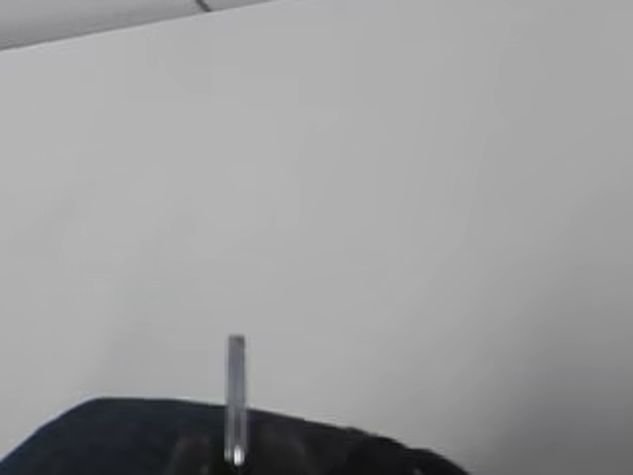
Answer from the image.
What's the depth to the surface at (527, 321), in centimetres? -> Roughly 32.2 centimeters.
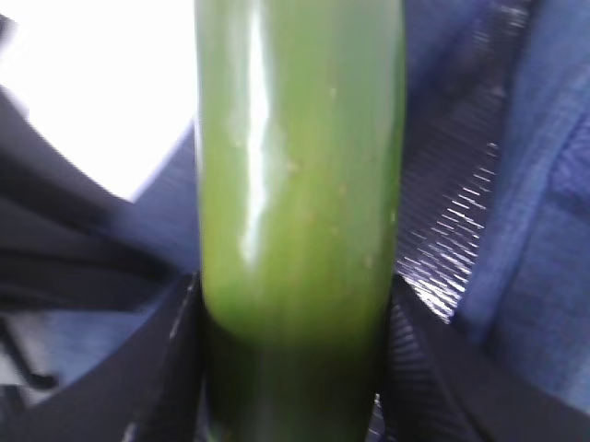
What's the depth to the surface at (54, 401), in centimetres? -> Roughly 6.3 centimeters.
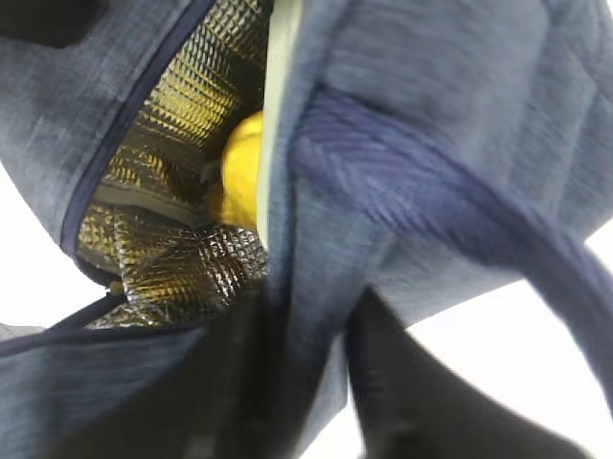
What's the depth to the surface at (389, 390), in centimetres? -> Roughly 8.5 centimeters.
